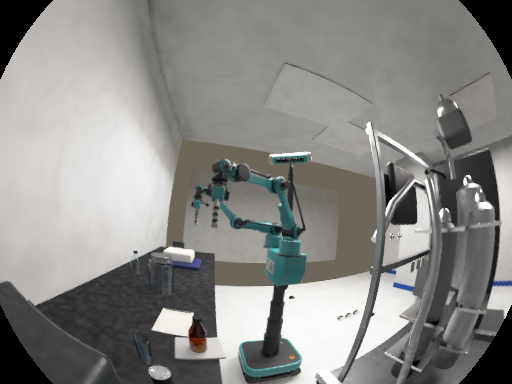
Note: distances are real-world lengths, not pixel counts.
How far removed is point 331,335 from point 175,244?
8.101 ft

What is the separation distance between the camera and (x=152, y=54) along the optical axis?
117.1 cm

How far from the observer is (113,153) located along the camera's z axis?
1.109 m

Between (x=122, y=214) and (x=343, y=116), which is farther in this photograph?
(x=343, y=116)

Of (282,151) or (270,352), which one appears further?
(282,151)

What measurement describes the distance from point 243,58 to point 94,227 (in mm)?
2207

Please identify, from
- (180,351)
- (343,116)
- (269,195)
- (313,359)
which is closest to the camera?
(180,351)

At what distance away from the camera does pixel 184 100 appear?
220.5 cm

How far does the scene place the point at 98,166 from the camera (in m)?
0.919

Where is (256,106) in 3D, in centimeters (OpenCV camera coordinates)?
(0.8, -131.0, 235.5)

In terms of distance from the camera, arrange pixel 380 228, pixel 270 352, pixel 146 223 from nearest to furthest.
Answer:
pixel 380 228, pixel 270 352, pixel 146 223

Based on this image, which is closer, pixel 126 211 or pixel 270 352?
pixel 270 352

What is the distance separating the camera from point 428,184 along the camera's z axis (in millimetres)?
615

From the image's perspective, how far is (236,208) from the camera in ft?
20.163

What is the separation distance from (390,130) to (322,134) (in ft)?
4.480

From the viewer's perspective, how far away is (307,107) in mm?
2206

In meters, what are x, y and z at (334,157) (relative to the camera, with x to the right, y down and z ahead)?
(1.969, -0.866, 3.855)

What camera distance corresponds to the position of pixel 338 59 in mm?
1273

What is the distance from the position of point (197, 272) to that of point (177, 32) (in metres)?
2.595

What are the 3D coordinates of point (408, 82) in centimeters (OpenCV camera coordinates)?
(191.5, -137.5, 115.7)

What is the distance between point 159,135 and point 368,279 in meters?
5.959

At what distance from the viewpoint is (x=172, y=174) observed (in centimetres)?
324.7

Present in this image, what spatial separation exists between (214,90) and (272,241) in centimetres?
207.8
